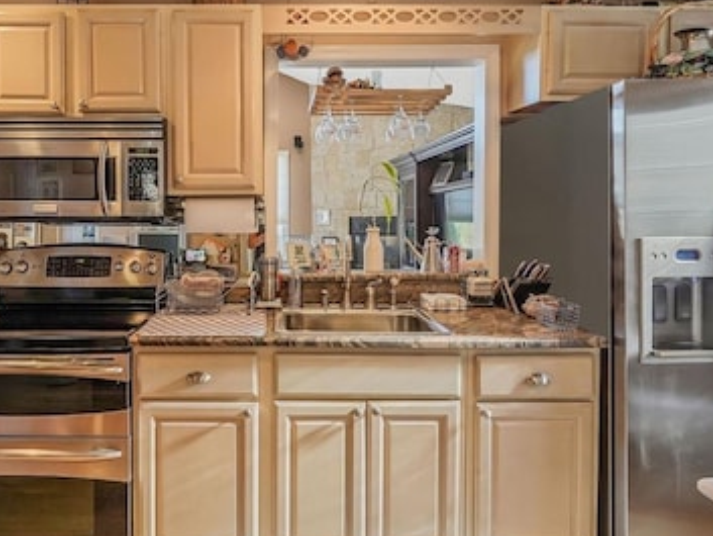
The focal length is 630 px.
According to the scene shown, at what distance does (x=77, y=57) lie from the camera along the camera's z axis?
2461mm

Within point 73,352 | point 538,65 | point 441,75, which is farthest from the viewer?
point 441,75

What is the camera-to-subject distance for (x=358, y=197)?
148 inches

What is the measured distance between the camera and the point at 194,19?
252 centimetres

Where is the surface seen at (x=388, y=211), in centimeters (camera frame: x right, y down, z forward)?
(17, -33, 365)

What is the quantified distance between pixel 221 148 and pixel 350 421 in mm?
1214

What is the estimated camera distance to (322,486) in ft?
7.47

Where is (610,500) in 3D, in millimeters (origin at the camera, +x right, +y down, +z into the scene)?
(857, 787, 2364)

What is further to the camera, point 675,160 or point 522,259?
point 522,259

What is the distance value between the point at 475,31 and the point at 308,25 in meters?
0.75

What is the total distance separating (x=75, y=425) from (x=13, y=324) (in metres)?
0.52

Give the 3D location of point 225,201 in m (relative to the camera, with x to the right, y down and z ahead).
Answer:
(-0.59, -0.30, 2.76)

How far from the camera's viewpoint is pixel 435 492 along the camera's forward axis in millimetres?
2325

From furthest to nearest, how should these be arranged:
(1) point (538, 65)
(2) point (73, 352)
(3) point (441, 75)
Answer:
(3) point (441, 75), (1) point (538, 65), (2) point (73, 352)

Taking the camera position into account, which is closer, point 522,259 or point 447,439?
point 447,439

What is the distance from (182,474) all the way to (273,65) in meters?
1.84

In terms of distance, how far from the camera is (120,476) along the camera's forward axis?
7.05 feet

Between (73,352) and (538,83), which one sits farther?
(538,83)

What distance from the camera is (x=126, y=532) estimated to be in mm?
2177

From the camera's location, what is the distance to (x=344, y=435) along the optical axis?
2.27 meters

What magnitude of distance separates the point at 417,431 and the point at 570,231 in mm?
960

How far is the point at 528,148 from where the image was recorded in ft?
9.40

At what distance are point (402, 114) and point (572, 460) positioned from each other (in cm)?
185
